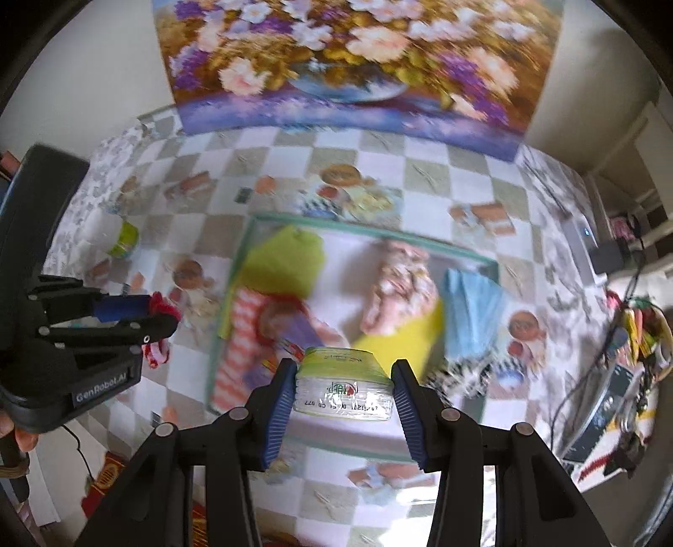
Give me the difference in range between the spot at x=207, y=142 and the spot at x=249, y=235, the first being farther. Give it in millimetres.
=> Approx. 47 mm.
Give me the difference in range between the spot at x=232, y=183 and the spot at x=207, y=335, the first being farther. Give it in millimetres.
=> Approx. 44 mm.
Along the viewing direction, how far away is the spot at x=369, y=262 (millimetres)?
=> Approx. 290 mm.
